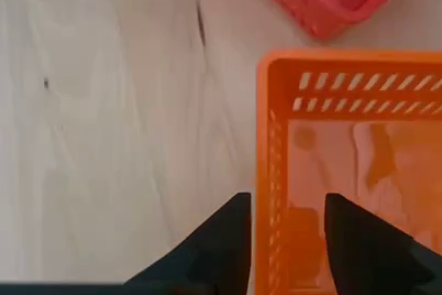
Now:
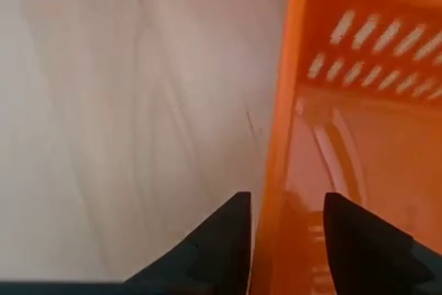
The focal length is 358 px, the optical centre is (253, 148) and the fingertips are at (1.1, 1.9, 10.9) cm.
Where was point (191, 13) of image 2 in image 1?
[242, 62]
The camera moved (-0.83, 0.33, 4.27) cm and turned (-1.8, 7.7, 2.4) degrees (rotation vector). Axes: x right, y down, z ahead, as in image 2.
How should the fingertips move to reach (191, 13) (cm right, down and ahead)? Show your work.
Same point in image 1: (242, 62)
Lens distortion: small
With the camera's turn undone = (242, 62) rotated by (1.8, -7.7, -2.4) degrees = (189, 50)
Disparity in y = 50 - 13 = 37 px
Pixels from centre = 50 - 148 = -98 px
Depth = (focal length * move down - pixels from centre * move ahead) / disparity = (358 * 0.33 - (-98) * 4.27) / 37 = (118.14 - (-418.46)) / 37 = 536.6 / 37 = 14.5 cm
Right of the camera = (x - centre x) * depth / focal length = (191 - 253) * 14.5 / 358 = -2.5 cm
Down from the camera = (y - centre y) * depth / focal length = (13 - 148) * 14.5 / 358 = -5.5 cm
From the fingertips = (right, down, depth) - fingertips = (-2.5, -5.5, 14.5) - (1.1, 1.9, 10.9) = (-3.6, -7.4, 3.6) cm
Between the fingers? no
